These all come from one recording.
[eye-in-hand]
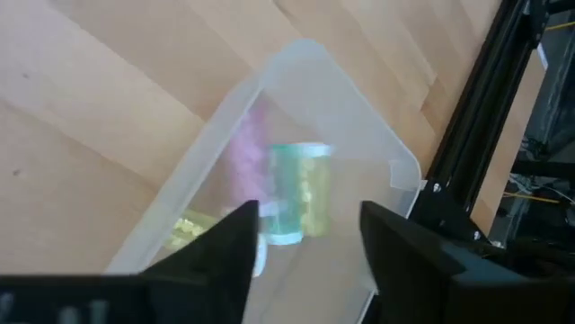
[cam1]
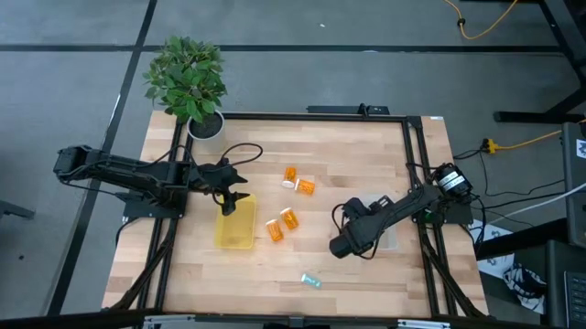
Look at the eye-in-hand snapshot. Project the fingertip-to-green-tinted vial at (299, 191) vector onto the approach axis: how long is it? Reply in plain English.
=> That'd be 9.4cm.
